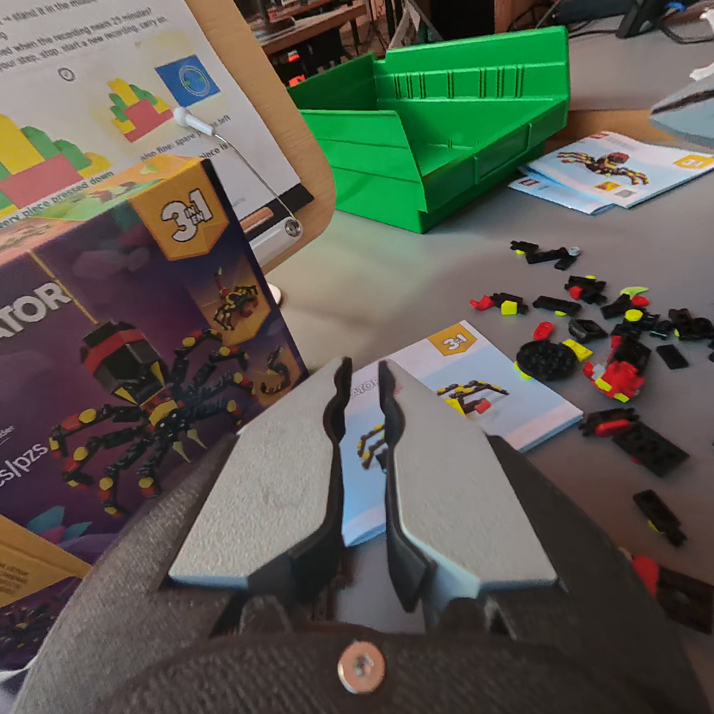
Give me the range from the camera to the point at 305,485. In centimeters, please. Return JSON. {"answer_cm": 7.9}
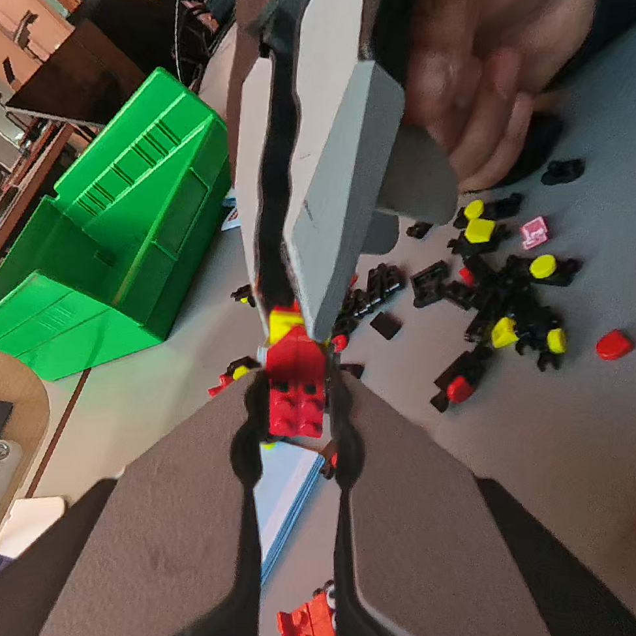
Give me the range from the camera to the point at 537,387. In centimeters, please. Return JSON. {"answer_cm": 17.0}
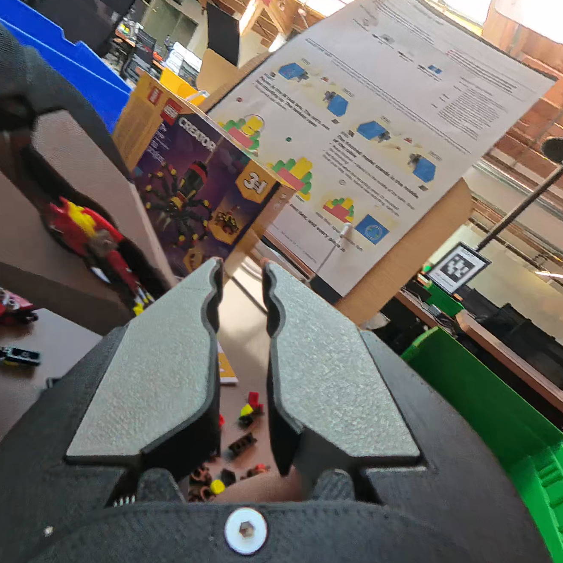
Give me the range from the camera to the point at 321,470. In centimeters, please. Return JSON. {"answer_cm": 6.8}
